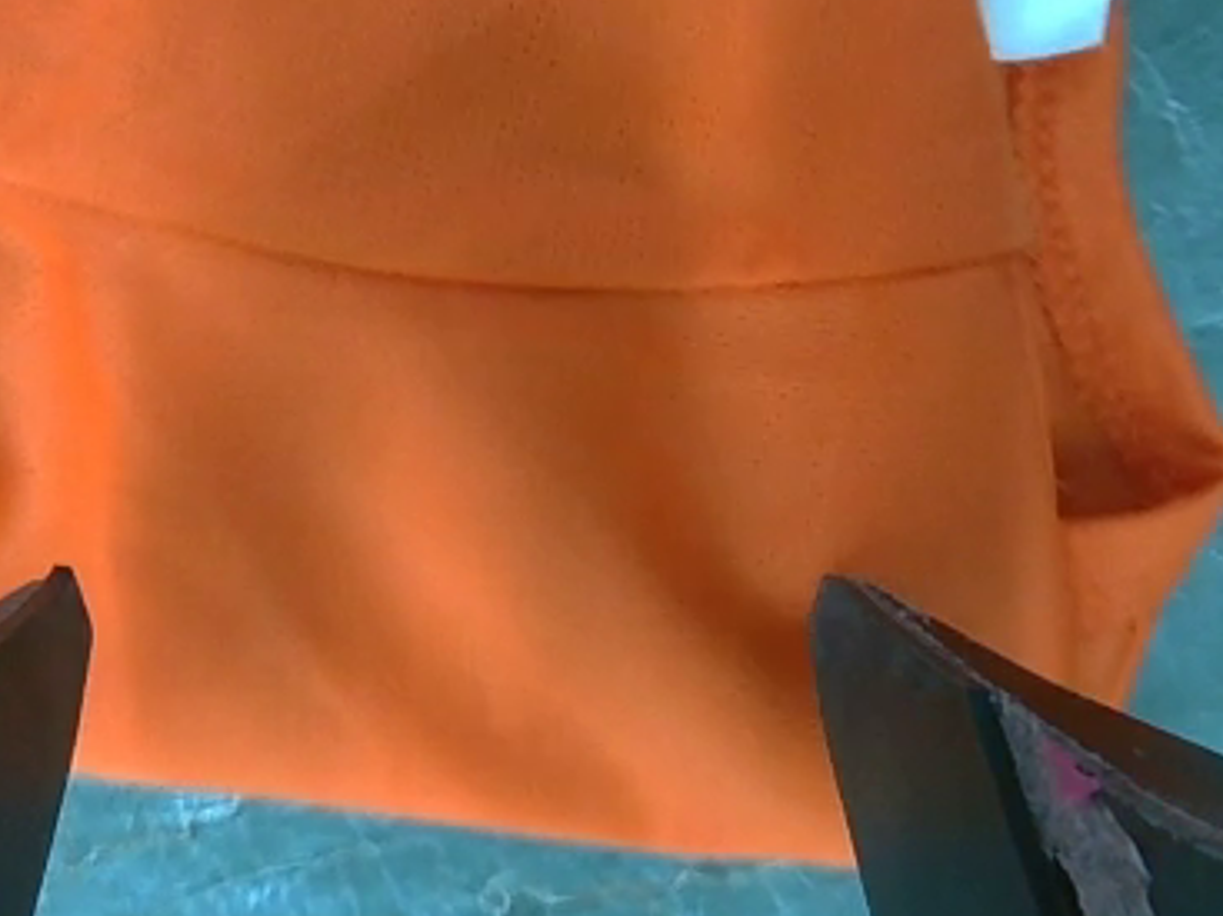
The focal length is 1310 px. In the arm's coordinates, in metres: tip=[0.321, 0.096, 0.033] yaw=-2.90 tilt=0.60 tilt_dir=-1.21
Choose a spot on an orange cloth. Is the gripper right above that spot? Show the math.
Orange cloth: pixel (348, 141)
Where the gripper would land: (446, 611)
Gap right in the image ~ -0.011 m
Gap up in the image ~ 0.052 m
Image right, in the arm's axes = (cos(yaw), sin(yaw)) = (cos(-2.90), sin(-2.90)) = (-0.971, -0.239)
Image up, in the arm's axes = (-sin(yaw), cos(yaw)) = (0.239, -0.971)
Move = gap right * image right + gap up * image up = -0.011 * (-0.971, -0.239) + 0.052 * (0.239, -0.971) = (0.023, -0.048) m
Goal = tip + move = (0.321, 0.096) + (0.023, -0.048) = (0.344, 0.048) m
Distance to move = sqrt(0.023**2 + (-0.048)**2) = 0.053 m
Lined up (within 0.02 m)? 0.053 >= 0.02, so no
